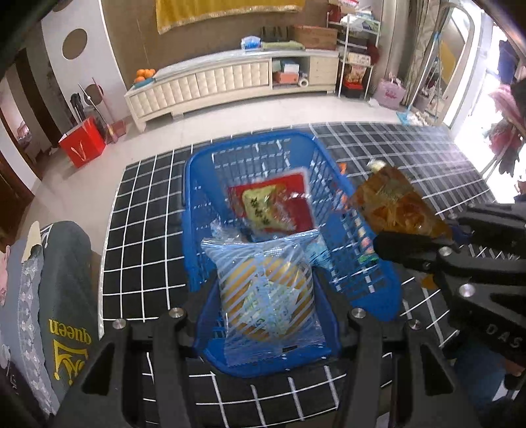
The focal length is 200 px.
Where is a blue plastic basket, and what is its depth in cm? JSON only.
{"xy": [249, 140], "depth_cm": 24.3}
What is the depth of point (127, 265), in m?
0.286
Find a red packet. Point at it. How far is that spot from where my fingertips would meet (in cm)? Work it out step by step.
Where the fingertips would meet: pixel (266, 273), depth ≈ 13.1 cm
Red packet: pixel (273, 204), depth ≈ 23.5 cm
Ahead = object depth − fingertip depth = 23.5 − 13.1 = 10.4 cm
Right of the fingertips ≈ 0.8 cm
Down from the fingertips ≈ -5.4 cm
Straight-line distance = √(ahead² + right² + down²) = √(10.4² + 0.8² + (-5.4)²) = 11.7 cm
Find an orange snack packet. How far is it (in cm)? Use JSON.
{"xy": [391, 204], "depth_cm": 10.5}
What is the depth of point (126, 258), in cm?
29.4
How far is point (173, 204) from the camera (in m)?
0.350
